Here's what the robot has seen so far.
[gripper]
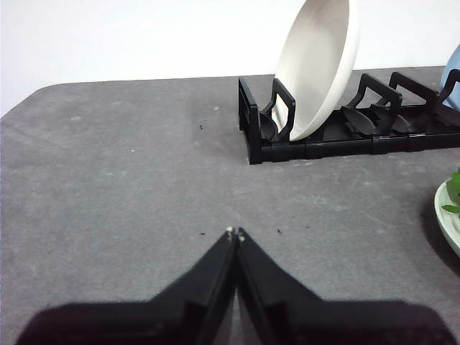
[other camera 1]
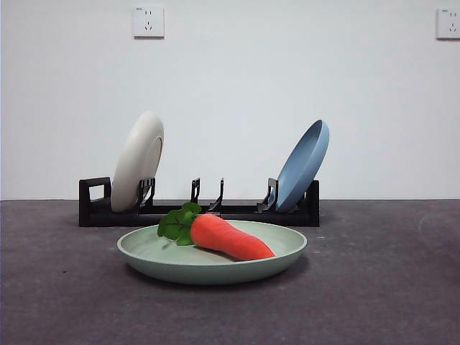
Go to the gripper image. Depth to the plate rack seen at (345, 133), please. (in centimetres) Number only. 46.8
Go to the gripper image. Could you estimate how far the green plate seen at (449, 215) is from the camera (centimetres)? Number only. 30.8
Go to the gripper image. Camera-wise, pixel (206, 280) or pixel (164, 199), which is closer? pixel (206, 280)
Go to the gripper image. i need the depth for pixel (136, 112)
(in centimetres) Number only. 56.1
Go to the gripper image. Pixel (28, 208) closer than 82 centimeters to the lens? yes
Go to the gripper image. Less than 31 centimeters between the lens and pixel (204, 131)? no
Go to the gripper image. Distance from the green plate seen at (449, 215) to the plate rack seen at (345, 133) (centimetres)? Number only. 19.2
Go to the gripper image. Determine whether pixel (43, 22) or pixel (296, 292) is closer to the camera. pixel (296, 292)
